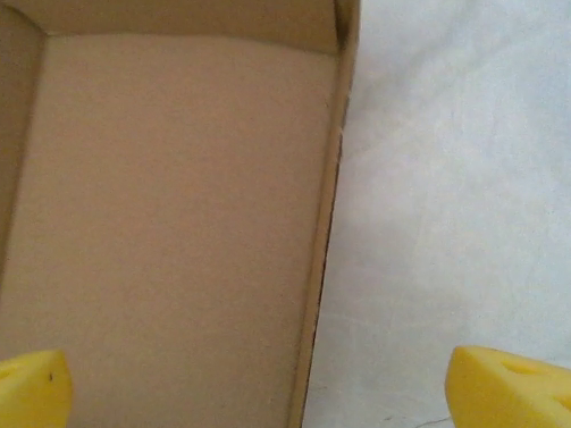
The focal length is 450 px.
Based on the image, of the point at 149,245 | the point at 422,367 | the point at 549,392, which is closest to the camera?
the point at 549,392

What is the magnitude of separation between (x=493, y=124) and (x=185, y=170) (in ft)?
0.384

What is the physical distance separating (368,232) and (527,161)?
2.33 inches

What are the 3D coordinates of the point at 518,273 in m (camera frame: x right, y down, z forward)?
(0.079, 0.020, 0.158)

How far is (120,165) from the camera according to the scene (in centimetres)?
18.6

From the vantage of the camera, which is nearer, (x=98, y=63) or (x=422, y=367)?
(x=422, y=367)

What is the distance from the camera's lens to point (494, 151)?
162mm

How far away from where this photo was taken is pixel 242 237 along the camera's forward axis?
0.573ft

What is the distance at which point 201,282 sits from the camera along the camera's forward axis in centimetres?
17.6

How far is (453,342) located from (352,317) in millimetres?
35

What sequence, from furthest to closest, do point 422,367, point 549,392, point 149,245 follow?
point 149,245
point 422,367
point 549,392

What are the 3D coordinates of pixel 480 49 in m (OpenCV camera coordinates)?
(0.071, -0.060, 0.166)

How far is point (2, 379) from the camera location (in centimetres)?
7.4

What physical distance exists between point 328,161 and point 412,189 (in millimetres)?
32

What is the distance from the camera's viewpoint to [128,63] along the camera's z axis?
0.623 ft

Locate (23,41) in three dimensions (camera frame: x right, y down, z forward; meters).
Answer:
(-0.115, -0.076, 0.185)

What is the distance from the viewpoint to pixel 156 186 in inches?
7.18

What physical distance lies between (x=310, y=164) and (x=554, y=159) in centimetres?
8.4

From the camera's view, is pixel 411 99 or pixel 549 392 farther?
pixel 411 99

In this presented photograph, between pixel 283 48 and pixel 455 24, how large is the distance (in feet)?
0.213

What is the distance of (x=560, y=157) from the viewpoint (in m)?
0.159

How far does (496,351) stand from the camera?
9.0 cm

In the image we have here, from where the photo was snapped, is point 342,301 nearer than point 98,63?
Yes
